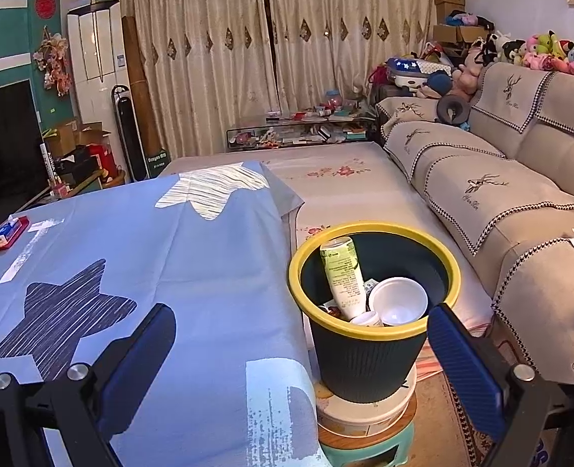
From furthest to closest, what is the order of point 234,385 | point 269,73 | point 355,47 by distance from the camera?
point 269,73
point 355,47
point 234,385

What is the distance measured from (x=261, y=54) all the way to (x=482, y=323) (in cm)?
273.5

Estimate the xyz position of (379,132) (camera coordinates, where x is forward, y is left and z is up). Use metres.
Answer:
(2.316, -0.741, 0.811)

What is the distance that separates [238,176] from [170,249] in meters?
0.213

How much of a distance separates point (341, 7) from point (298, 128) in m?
1.221

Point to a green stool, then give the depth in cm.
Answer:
[368, 446], 46.9 cm

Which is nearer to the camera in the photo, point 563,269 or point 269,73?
point 563,269

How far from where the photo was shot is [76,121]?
1.920m

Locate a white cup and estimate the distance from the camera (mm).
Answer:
[397,300], 476 mm

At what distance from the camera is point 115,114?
214.1 cm

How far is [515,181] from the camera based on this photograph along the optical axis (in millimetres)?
968

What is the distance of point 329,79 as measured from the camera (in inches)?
104.62

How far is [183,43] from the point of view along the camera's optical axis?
7.784ft

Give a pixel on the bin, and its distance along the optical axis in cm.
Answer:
(371,310), 45.8 cm

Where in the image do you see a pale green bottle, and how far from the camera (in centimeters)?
[344, 277], 43.7 centimeters

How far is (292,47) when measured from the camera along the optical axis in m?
2.489

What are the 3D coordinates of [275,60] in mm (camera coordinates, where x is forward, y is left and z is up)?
(2573, 122, 1609)

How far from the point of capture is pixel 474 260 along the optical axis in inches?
37.09

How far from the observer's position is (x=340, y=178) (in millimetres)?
1851

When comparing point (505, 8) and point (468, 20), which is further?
point (468, 20)

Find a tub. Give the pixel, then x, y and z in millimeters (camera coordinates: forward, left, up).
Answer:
[364, 410], at (457, -129, -306)

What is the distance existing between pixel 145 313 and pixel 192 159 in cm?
259.0
